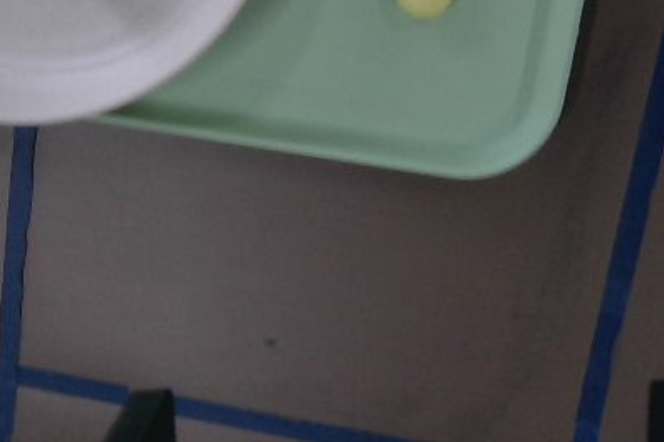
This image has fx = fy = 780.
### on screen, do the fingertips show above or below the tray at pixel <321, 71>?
The fingertips appear below the tray at pixel <321, 71> in the frame.

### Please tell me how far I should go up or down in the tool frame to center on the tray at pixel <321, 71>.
The gripper should go 6 cm up.

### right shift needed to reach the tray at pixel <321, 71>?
No.

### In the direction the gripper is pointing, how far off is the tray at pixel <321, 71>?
Close to 14 cm.

